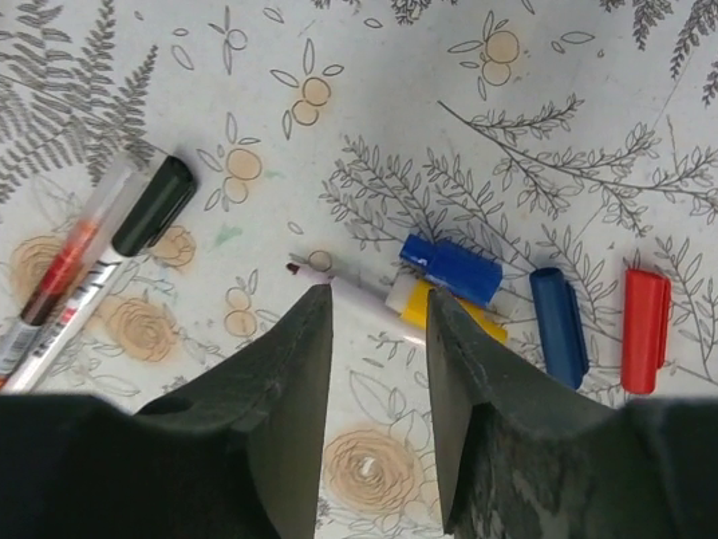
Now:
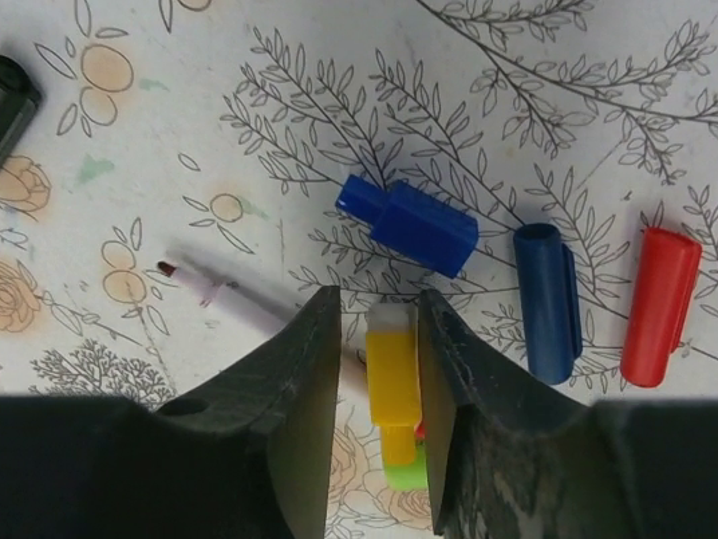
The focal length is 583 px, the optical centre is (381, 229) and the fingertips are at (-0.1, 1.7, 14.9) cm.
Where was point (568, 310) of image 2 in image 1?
[575, 334]
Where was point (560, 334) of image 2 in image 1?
[570, 354]
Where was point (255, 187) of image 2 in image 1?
[341, 245]
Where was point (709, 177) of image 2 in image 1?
[670, 230]
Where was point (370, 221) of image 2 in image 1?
[423, 268]
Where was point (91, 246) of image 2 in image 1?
[219, 291]
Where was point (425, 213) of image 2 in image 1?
[463, 261]
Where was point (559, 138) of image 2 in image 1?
[557, 205]
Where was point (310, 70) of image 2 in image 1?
[382, 162]
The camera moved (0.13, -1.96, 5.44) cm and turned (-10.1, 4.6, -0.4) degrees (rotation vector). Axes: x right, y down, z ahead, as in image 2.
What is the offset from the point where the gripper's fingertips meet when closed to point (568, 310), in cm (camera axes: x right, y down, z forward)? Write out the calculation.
Same point in image 1: (575, 334)
Lens distortion: small
Corrected for the turn = (575, 334) rotated by (10.1, -4.6, 0.4) degrees = (521, 230)
Parallax in y = 230 − 310 = -80 px
Pixels from centre = 230 − 229 = 1 px
Depth = (focal length × move down − pixels from centre × move ahead) ÷ parallax = (583 × (-1.96) − 1 × 5.44) ÷ (-80) = (-1142.68 − 5.44) ÷ (-80) = -1148.12 ÷ (-80) = 14.4 cm
Right of the camera = (x − centre x) × depth ÷ focal length = (568 − 381) × 14.4 ÷ 583 = 4.6 cm
Down from the camera = (y − centre y) × depth ÷ focal length = (310 − 229) × 14.4 ÷ 583 = 2.0 cm
Offset = (right, down, depth) − fingertips = (4.6, 2.0, 14.4) − (-0.1, 1.7, 14.9) = (4.7, 0.3, -0.5) cm
Between the fingers? maybe
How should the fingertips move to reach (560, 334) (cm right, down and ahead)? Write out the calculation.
Same point in image 1: (570, 354)
Lens distortion: small
Corrected for the turn = (570, 354) rotated by (10.1, -4.6, 0.4) degrees = (515, 249)
Parallax in y = 249 − 334 = -85 px
Pixels from centre = 249 − 229 = 20 px
Depth = (focal length × move down − pixels from centre × move ahead) ÷ parallax = (583 × (-1.96) − 20 × 5.44) ÷ (-85) = (-1142.68 − 108.8) ÷ (-85) = -1251.48 ÷ (-85) = 14.7 cm
Right of the camera = (x − centre x) × depth ÷ focal length = (560 − 381) × 14.7 ÷ 583 = 4.5 cm
Down from the camera = (y − centre y) × depth ÷ focal length = (334 − 229) × 14.7 ÷ 583 = 2.6 cm
Offset = (right, down, depth) − fingertips = (4.5, 2.6, 14.7) − (-0.1, 1.7, 14.9) = (4.6, 0.9, -0.2) cm
Between the fingers? maybe
